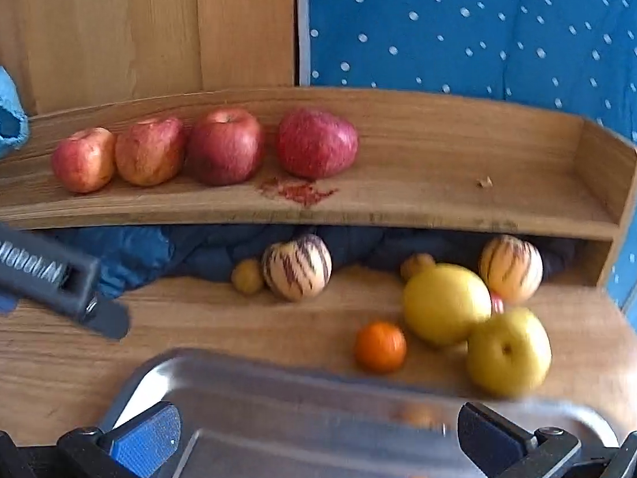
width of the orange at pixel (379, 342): 0.033 m.
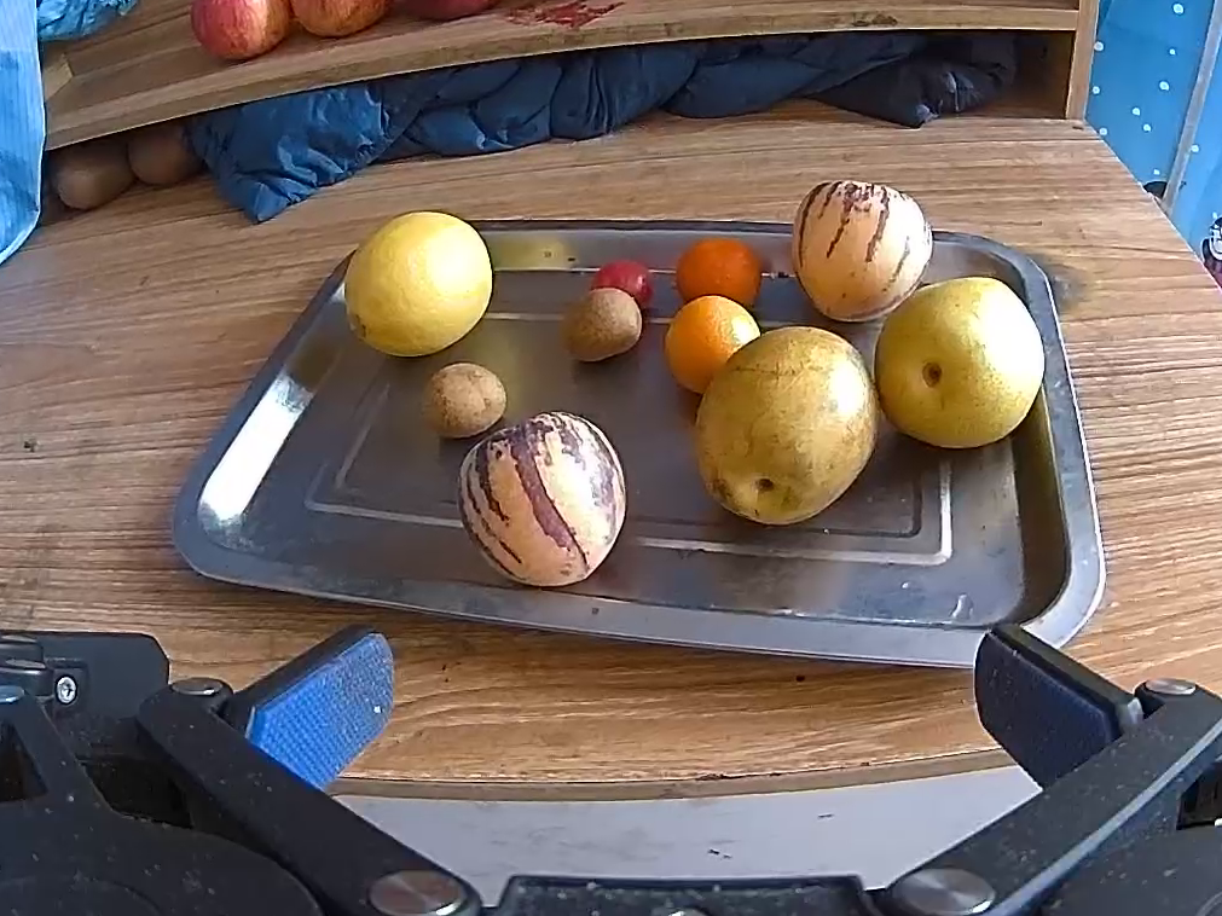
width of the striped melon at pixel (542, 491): 0.046 m.
